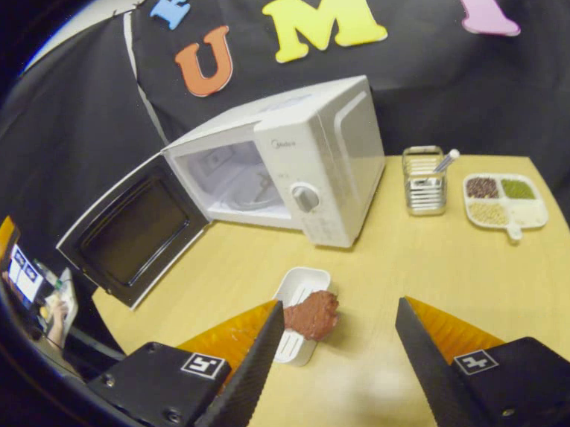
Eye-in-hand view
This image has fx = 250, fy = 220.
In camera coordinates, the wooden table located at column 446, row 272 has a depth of 26.9 cm.
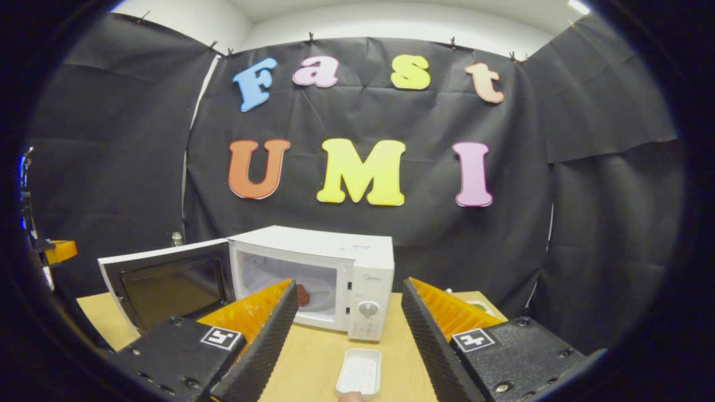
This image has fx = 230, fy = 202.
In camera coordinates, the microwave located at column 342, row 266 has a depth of 45.9 cm.
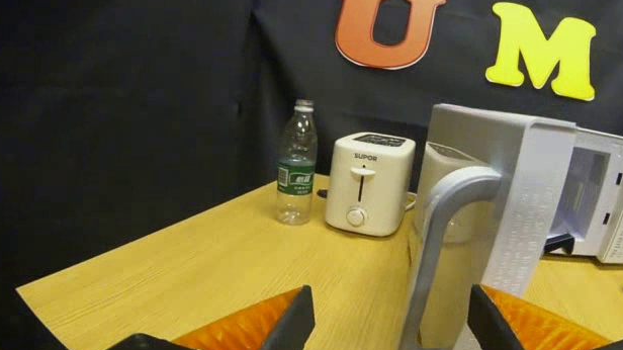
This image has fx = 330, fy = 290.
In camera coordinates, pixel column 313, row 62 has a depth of 83.6 cm.
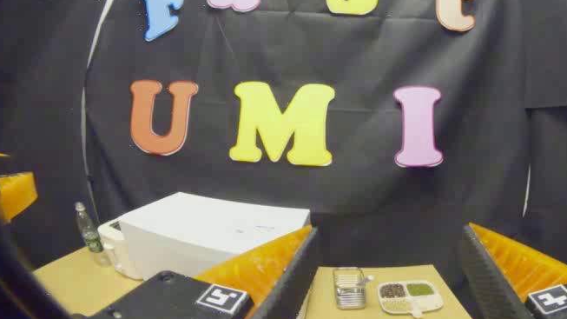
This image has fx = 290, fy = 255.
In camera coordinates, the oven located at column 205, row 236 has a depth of 55.7 cm.
